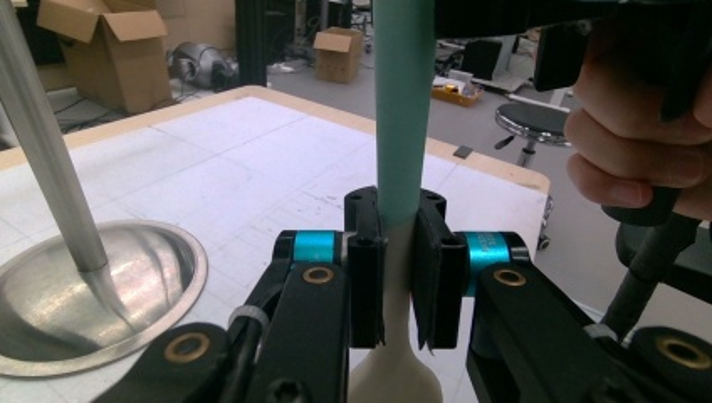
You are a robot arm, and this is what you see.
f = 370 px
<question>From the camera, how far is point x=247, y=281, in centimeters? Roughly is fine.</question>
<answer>around 29 cm</answer>
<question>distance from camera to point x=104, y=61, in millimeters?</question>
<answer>around 1891 mm</answer>
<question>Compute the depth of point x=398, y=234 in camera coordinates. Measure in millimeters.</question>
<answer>around 93 mm</answer>
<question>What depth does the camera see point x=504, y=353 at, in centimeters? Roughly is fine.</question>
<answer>around 6 cm</answer>
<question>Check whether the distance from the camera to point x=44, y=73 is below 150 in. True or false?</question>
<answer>true</answer>
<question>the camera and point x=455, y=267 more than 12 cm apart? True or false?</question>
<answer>false</answer>
